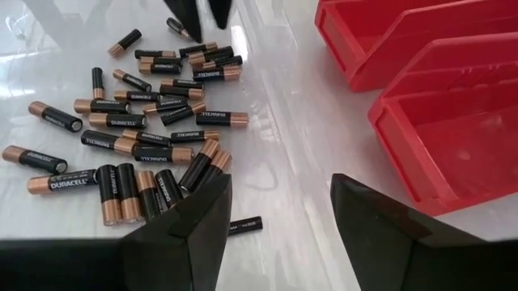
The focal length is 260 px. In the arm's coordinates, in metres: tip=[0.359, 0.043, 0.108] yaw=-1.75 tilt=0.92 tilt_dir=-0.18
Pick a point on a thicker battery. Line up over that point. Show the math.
Thicker battery: pixel (42, 185)
Where the gripper would land: (271, 243)
Gap right in the picture ≈ -0.181 m
Gap up in the picture ≈ 0.039 m
Picture right, in the arm's axes = (cos(yaw), sin(yaw)) = (cos(-1.75), sin(-1.75)) = (-0.178, -0.984)
Picture up, in the arm's axes = (-sin(yaw), cos(yaw)) = (0.984, -0.178)
Move = gap right * picture right + gap up * picture up = -0.181 * (-0.178, -0.984) + 0.039 * (0.984, -0.178) = (0.071, 0.171) m
Target = tip + move = (0.359, 0.043) + (0.071, 0.171) = (0.430, 0.214) m
Distance to move = sqrt(0.071^2 + 0.171^2) = 0.185 m
Lined up before moving (within 0.02 m)? 0.185 >= 0.02, so no
